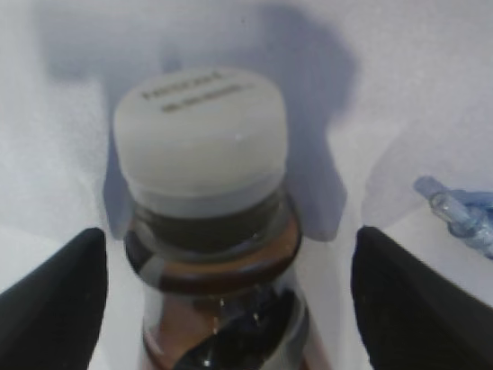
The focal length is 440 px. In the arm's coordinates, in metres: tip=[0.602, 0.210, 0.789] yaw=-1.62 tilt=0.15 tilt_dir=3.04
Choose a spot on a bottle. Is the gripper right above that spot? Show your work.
Bottle: at (214, 234)
Spot straight below the gripper: (230, 231)
Error right in the image ≈ -0.003 m
Error up in the image ≈ 0.034 m
Image right, in the arm's axes = (cos(yaw), sin(yaw)) = (cos(-1.62), sin(-1.62)) = (-0.049, -0.999)
Image up, in the arm's axes = (-sin(yaw), cos(yaw)) = (0.999, -0.049)
Move = error right × image right + error up × image up = -0.003 × (-0.049, -0.999) + 0.034 × (0.999, -0.049) = (0.034, 0.001) m
Goal = tip + move = (0.602, 0.210) + (0.034, 0.001) = (0.636, 0.211) m
Distance to move = √(0.034² + 0.001²) = 0.034 m
Lined up (within 0.02 m)? 0.034 ≥ 0.02, so no
